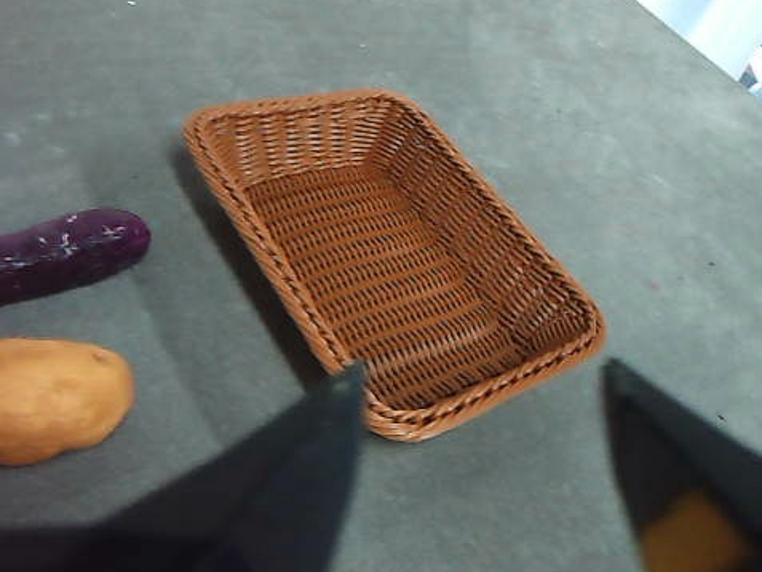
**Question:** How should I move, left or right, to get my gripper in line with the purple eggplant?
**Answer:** Left.

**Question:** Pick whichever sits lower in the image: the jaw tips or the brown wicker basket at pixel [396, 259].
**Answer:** The jaw tips.

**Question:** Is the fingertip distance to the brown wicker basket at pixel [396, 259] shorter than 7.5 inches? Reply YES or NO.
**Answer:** NO.

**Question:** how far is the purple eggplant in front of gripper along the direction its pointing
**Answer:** 11.4 inches.

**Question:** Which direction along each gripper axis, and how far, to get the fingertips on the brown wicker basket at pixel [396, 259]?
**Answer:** Left: 2.7 inches, then down: 5.5 inches, then forward: 15.9 inches.

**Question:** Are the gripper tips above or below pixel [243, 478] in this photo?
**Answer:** Above.

